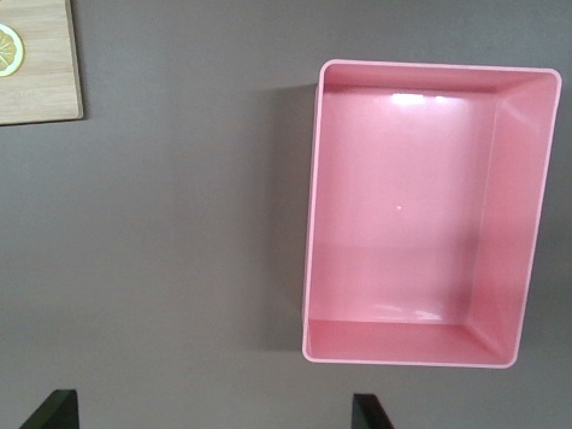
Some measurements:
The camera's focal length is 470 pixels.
Input: Quick check: how far is pixel (154, 6) from the bin @ (523, 231) (centimeters)? A rough figure will do. Just the number.
Output: 49
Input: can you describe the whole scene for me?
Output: an empty pink rectangular bin sits on a plain grey surface, seen from above. in the top left corner there's part of a light wooden board with a lemon slice on it. two dark gripper tips poke in at the bottom edge.
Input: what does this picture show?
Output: it's a top-down view of a pink bin on a grey surface, with part of a wooden board and a lemon slice in the corner.
Input: What's the distance to the bin @ (523, 231) from the camera position (centimeters)? A rough figure will do. Just the number.
Output: 53
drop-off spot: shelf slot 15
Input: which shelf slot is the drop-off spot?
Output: slot 15
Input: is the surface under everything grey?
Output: yes, it's grey
